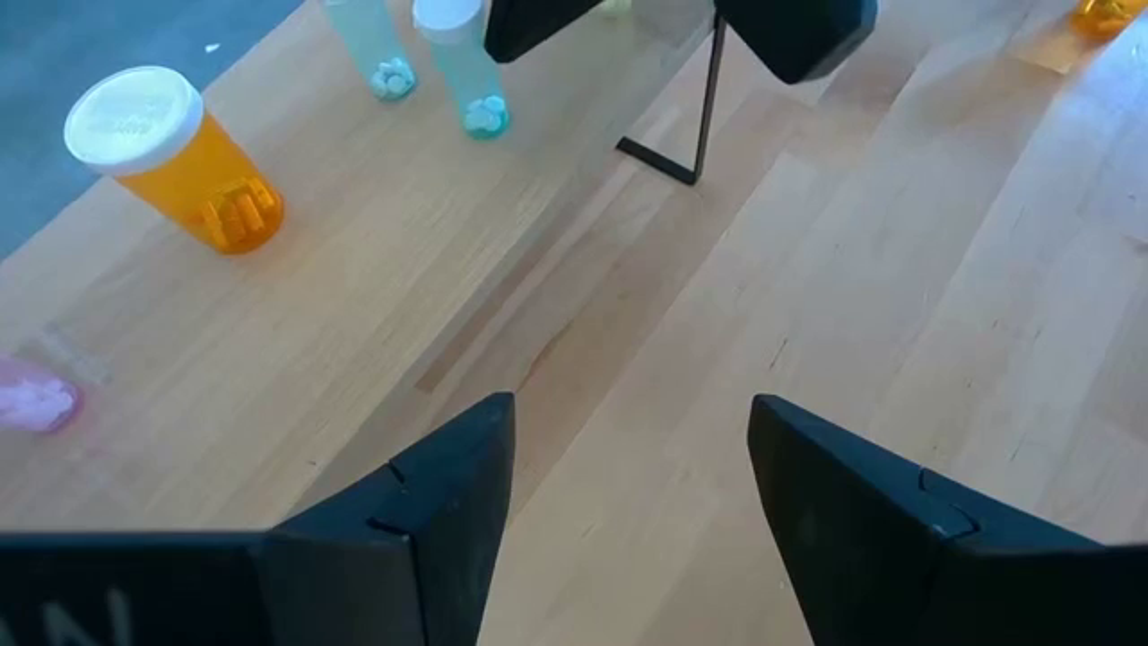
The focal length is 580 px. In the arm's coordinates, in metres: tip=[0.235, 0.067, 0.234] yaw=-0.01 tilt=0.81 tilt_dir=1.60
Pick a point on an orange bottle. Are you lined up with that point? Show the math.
Orange bottle: at (146, 133)
Going straight down, the gripper lands at: (618, 552)
Error right in the image ~ -0.165 m
Error up in the image ~ 0.121 m
Image right, in the arm's axes = (cos(yaw), sin(yaw)) = (cos(-0.01), sin(-0.01)) = (1.000, -0.010)
Image up, in the arm's axes = (-sin(yaw), cos(yaw)) = (0.010, 1.000)
Move = error right * image right + error up * image up = -0.165 * (1.000, -0.010) + 0.121 * (0.010, 1.000) = (-0.164, 0.123) m
Goal = tip + move = (0.235, 0.067) + (-0.164, 0.123) = (0.071, 0.190) m
Length of the move = sqrt((-0.164)**2 + 0.123**2) = 0.205 m
Lined up (within 0.02 m)? 0.205 >= 0.02, so no
